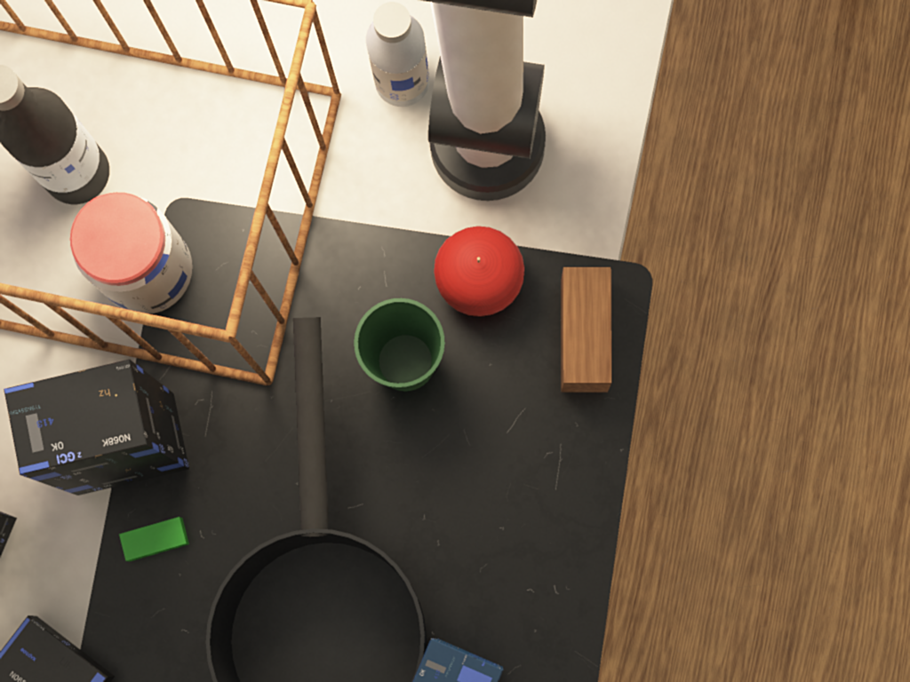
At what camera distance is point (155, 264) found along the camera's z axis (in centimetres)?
132.0

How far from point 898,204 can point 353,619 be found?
3.480 feet

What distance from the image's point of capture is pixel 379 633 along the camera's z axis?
1367 millimetres

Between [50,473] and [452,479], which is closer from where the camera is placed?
[50,473]

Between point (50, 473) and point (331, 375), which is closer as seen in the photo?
point (50, 473)

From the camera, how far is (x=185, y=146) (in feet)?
4.76

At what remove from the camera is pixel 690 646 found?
2.01 m

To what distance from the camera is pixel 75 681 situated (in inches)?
52.87

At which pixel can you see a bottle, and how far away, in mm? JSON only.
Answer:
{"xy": [397, 55], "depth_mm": 1343}

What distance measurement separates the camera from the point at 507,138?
1.30m

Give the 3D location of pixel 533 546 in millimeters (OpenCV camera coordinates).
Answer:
(66, 172, 1381)

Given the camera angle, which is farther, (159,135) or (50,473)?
(159,135)

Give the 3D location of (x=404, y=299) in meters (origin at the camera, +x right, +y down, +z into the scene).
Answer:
(-0.040, -0.033, 1.328)

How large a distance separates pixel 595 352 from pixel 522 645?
25.1 cm

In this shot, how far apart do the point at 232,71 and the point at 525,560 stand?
0.50 metres

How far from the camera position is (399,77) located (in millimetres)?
1380

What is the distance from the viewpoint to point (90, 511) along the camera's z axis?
4.581 ft

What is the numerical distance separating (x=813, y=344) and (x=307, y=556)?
3.007 feet
